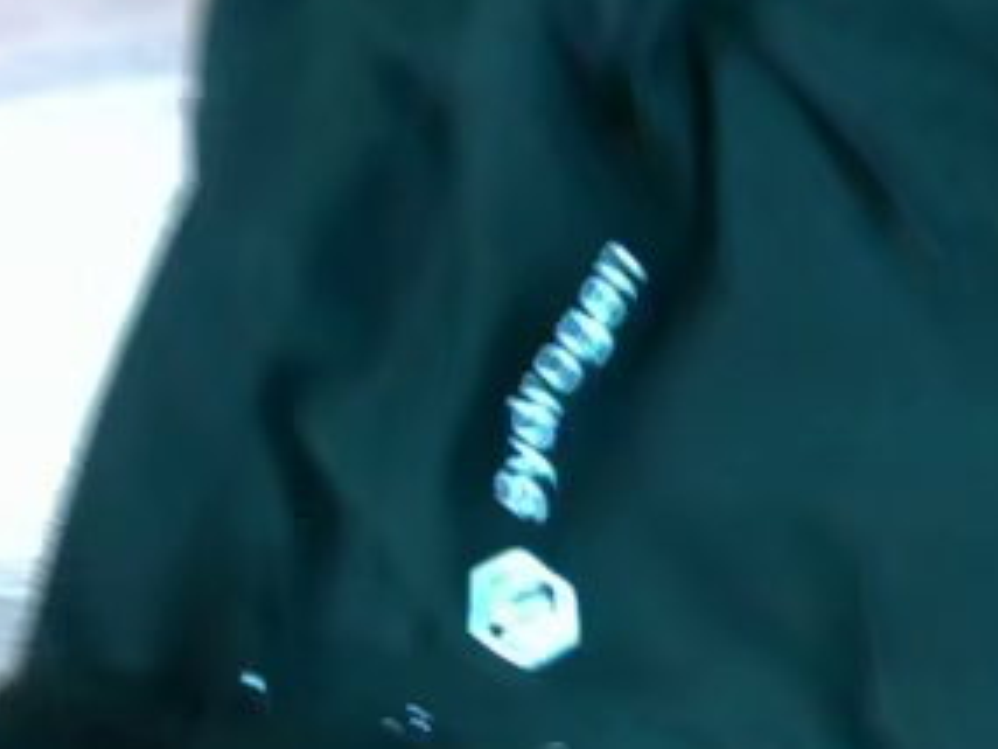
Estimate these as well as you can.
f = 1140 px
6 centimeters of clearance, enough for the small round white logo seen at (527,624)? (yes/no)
Yes.
